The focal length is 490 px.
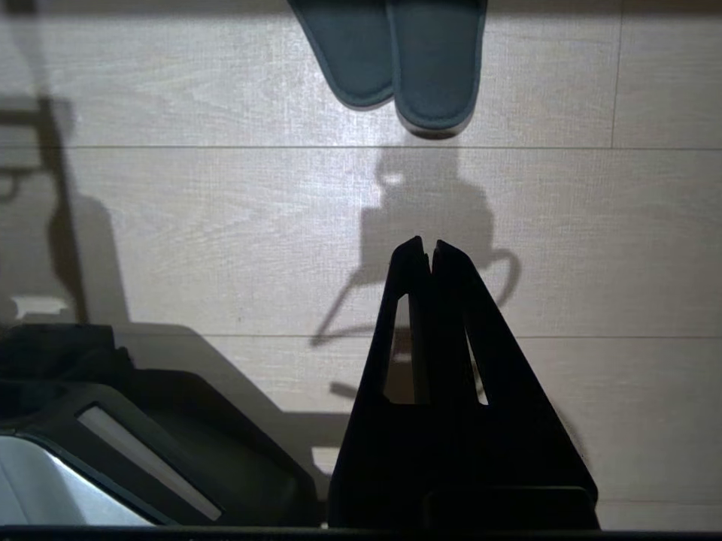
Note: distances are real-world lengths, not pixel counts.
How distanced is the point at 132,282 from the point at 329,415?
0.25m

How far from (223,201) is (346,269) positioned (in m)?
0.14

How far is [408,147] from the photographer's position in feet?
1.57

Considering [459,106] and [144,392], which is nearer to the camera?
[459,106]

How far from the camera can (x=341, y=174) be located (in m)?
0.49

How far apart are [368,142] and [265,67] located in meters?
0.12

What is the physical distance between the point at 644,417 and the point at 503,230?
10.39 inches

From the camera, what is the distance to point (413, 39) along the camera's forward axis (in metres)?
0.44

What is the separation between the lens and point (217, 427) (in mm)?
548

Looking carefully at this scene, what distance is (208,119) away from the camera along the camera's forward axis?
49.0cm

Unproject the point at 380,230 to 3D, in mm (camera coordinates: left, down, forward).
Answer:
(-21, -41, 497)

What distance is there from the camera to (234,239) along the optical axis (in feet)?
1.67

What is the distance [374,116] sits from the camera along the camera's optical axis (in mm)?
477

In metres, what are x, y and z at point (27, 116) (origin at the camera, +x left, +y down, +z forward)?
(0.331, -0.154, 0.502)

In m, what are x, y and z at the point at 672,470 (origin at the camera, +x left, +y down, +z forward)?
(-0.351, 0.226, 0.519)

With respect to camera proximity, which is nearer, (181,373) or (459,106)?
(459,106)

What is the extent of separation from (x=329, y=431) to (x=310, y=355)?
0.09 m

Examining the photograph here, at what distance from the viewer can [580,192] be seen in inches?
18.70

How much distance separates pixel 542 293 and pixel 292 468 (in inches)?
13.27

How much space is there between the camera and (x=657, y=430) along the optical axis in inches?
20.19
